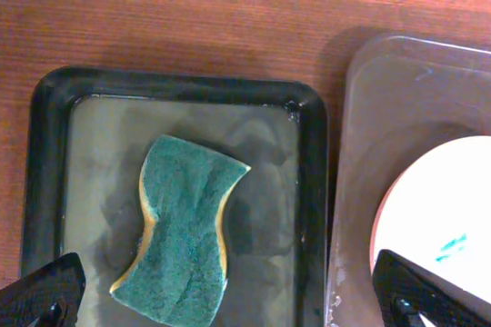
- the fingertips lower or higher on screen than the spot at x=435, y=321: Higher.
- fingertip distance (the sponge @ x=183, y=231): 10 cm.
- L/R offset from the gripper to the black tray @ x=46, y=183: Left 12 cm.
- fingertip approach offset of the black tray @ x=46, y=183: 10 cm.
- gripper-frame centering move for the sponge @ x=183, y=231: Left 3 cm, down 5 cm.
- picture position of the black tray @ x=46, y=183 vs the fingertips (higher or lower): Higher.
